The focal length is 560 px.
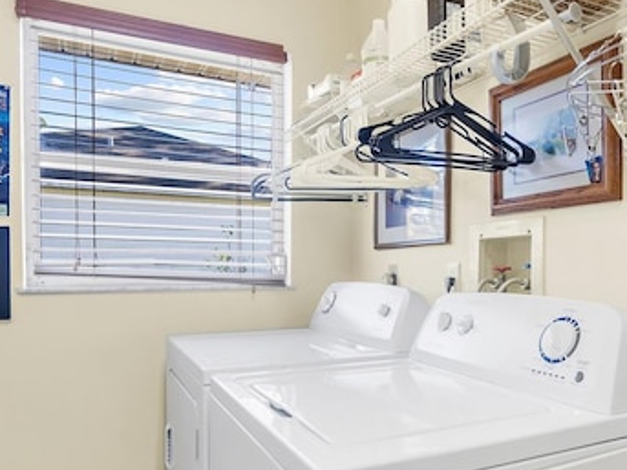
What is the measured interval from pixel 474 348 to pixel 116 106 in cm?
175

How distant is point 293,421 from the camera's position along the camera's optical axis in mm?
1056

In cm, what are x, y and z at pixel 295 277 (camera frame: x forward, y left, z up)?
(256, 7, -19)

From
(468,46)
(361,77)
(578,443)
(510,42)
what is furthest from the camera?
(361,77)

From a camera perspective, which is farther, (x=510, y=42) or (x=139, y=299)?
(x=139, y=299)

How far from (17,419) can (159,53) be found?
1479mm

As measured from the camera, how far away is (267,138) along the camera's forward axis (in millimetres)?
2591

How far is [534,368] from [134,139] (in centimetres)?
185

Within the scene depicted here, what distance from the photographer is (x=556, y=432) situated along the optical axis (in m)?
0.94

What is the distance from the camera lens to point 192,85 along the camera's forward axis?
2.51 m

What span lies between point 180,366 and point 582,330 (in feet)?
4.42

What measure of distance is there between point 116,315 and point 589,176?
180 cm

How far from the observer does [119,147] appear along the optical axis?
2407 mm

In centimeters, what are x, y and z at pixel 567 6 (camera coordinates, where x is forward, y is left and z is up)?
(119, -57, 51)

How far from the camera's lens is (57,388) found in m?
2.24

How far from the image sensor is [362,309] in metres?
2.02

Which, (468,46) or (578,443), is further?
(468,46)

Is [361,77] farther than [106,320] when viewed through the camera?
No

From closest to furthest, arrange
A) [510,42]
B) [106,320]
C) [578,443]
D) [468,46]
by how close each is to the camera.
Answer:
[578,443]
[510,42]
[468,46]
[106,320]

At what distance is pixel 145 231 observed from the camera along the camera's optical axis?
2.42 m

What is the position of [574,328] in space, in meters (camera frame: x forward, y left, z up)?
(1.11, -0.55, -0.20)

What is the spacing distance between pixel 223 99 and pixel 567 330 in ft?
6.10

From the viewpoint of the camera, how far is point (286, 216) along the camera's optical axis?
2.59m
